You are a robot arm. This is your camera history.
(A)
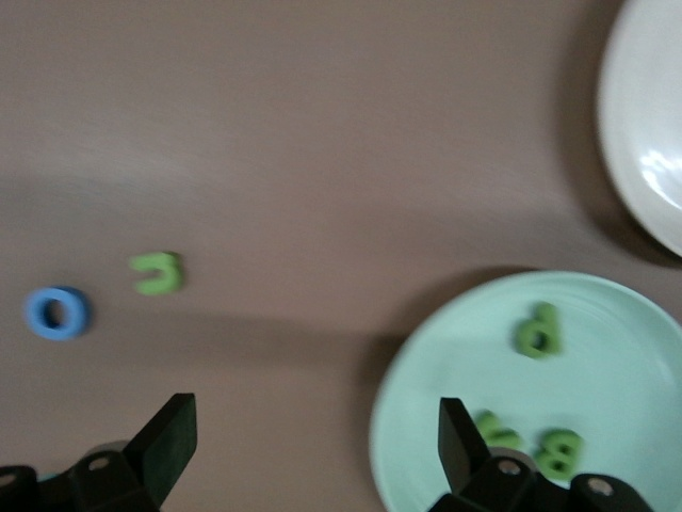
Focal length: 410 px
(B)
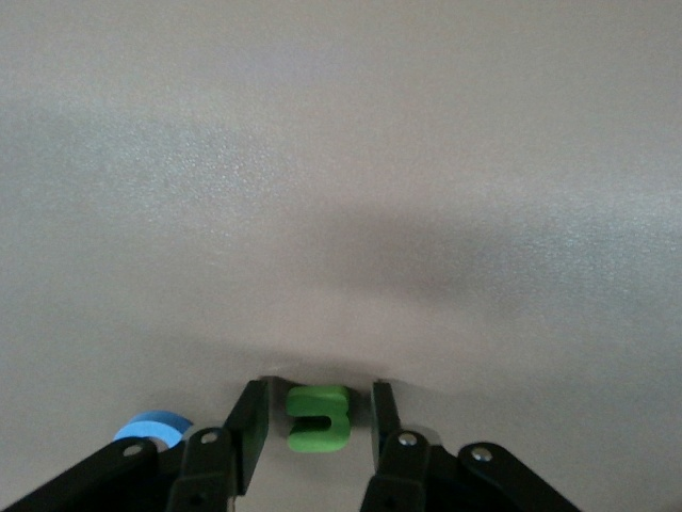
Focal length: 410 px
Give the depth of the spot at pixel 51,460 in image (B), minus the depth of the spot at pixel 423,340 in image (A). -8.1 centimetres
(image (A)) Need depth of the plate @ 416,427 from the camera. 25.5 centimetres
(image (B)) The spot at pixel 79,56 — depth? 14.7 centimetres
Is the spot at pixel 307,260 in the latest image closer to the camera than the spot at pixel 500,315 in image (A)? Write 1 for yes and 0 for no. 1
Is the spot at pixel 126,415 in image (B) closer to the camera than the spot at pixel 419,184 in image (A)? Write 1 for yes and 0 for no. 1
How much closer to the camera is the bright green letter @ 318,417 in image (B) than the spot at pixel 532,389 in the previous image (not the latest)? 9.6 centimetres
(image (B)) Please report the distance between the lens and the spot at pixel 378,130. 14.7 centimetres
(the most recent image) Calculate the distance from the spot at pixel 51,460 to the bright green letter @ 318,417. 11.0 centimetres
